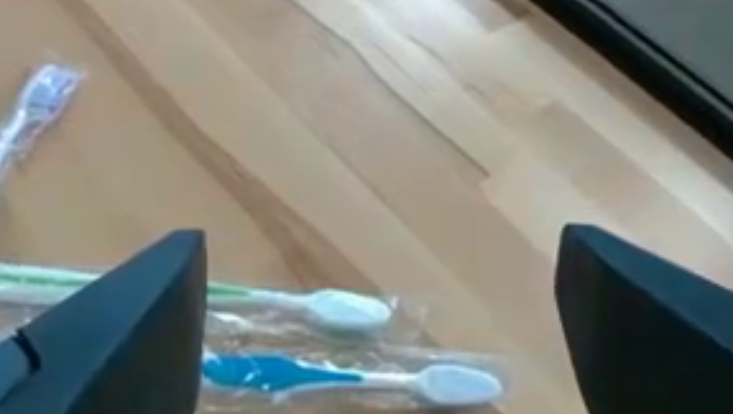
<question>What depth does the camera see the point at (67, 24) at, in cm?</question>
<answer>38.9 cm</answer>
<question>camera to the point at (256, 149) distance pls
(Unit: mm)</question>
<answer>372 mm</answer>
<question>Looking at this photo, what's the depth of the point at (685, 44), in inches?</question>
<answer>78.3 in</answer>
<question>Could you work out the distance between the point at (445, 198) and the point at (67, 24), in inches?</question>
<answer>7.8 in</answer>
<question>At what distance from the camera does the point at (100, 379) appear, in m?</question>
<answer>0.068 m</answer>
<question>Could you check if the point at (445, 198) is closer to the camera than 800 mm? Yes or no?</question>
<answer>yes</answer>
